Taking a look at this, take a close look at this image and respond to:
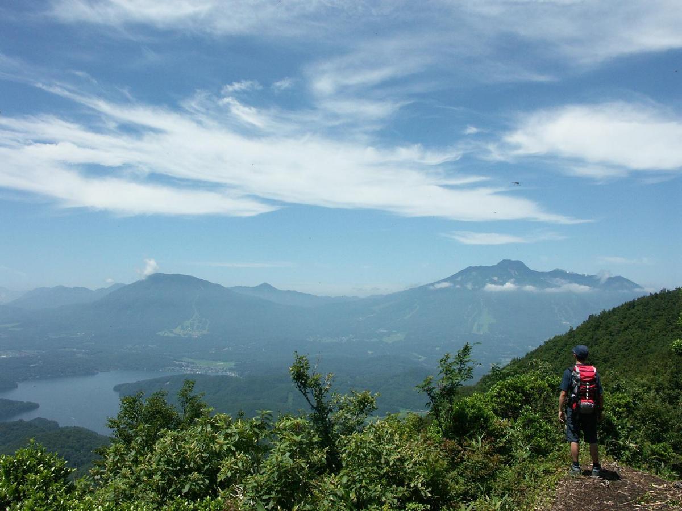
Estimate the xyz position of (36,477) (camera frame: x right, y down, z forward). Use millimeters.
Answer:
(-4497, 3279, 5645)

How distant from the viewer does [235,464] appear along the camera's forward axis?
18.2 feet

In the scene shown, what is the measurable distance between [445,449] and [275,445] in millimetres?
3907

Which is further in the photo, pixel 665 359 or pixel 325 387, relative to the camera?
pixel 665 359

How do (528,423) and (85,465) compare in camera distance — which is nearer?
(528,423)

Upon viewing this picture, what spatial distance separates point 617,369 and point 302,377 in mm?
37122

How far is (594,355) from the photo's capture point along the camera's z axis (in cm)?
4716

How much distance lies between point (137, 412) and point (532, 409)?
1719 cm

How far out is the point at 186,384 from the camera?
2033 cm

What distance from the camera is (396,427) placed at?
965cm

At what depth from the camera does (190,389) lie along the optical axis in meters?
20.5

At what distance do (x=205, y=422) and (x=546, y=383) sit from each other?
9.13 m

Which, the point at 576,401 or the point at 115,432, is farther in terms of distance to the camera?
the point at 115,432

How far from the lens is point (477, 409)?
29.9ft

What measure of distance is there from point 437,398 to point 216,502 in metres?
6.29

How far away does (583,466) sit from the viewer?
7.02 m

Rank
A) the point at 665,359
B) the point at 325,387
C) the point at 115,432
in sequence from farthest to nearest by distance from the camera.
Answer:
the point at 665,359
the point at 115,432
the point at 325,387

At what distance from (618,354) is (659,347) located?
5526 millimetres

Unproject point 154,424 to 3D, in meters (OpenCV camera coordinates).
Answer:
(-8.04, 7.31, 16.45)

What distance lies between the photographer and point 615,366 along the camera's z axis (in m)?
38.7

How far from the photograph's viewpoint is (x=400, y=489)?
529 centimetres

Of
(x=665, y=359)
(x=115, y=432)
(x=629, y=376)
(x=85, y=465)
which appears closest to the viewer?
(x=115, y=432)

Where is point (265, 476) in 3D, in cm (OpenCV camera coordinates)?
(-94, 276, 477)
